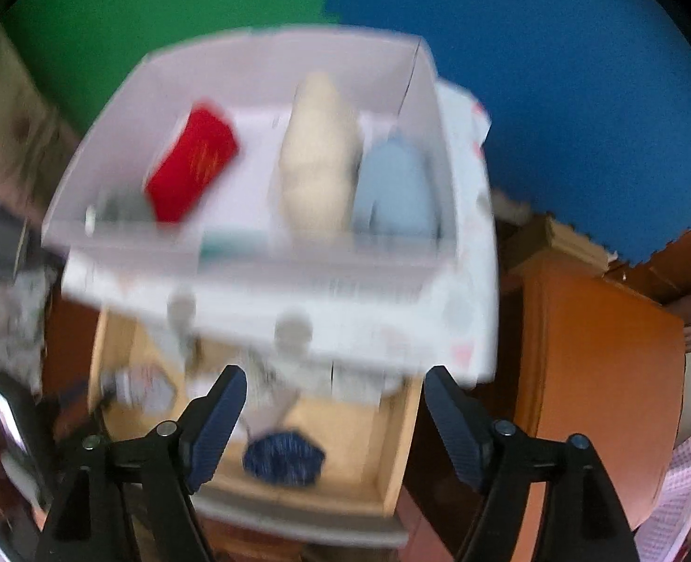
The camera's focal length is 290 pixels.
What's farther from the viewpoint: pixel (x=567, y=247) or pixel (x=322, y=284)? Pixel (x=567, y=247) is farther.
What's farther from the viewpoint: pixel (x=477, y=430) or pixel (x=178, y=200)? Pixel (x=178, y=200) is farther.
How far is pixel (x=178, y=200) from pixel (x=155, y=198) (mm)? ~22 millimeters
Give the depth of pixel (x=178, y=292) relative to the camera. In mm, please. 230 millimeters.
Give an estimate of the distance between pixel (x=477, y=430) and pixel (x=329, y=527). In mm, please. Around 270 millimeters, point to point.
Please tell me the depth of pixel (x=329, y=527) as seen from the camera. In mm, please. I'd estimate 224 millimeters.
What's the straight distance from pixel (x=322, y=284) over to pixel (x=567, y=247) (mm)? About 614 millimeters, straight-line.
